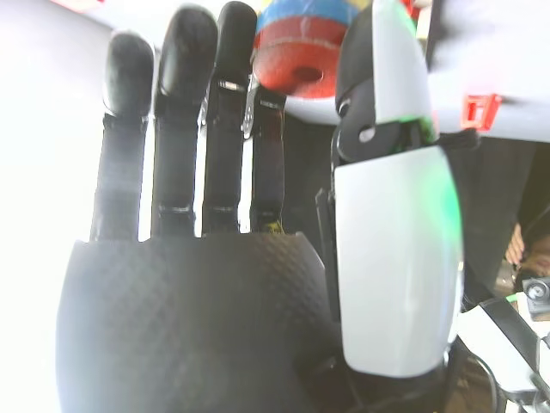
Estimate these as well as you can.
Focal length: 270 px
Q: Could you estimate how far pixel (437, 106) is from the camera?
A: 409 mm from the camera.
